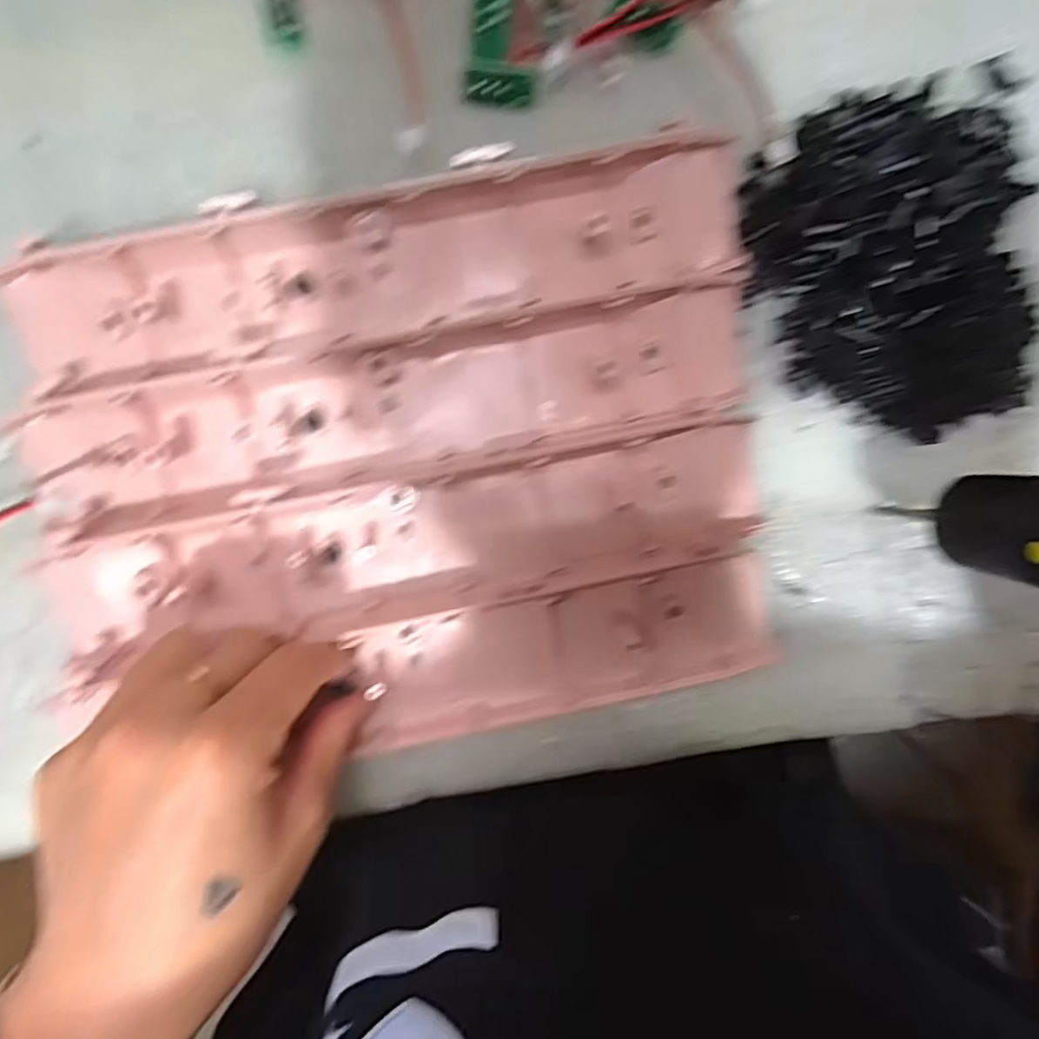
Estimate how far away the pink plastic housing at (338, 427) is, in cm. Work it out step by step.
Edges: (27, 469), (741, 339)
True span: about 27.6 cm
Span in pixels = sqrt((741 - 27)^2 + (469 - 339)^2) = 726 px
Focal length: about 630 px
Distance = focal length * true span / span in pixels = 630 * 27.6 / 726 = 24.0 cm
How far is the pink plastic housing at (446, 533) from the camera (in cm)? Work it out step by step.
Edges: (63, 616), (756, 478)
True span: about 27.1 cm
Span in pixels = sqrt((756 - 63)^2 + (616 - 478)^2) = 707 px
Distance = focal length * true span / span in pixels = 630 * 27.1 / 707 = 24.1 cm
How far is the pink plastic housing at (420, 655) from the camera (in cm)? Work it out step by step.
Edges: (71, 723), (768, 609)
True span: about 27.6 cm
Span in pixels = sqrt((768 - 71)^2 + (723 - 609)^2) = 706 px
Distance = focal length * true span / span in pixels = 630 * 27.6 / 706 = 24.6 cm
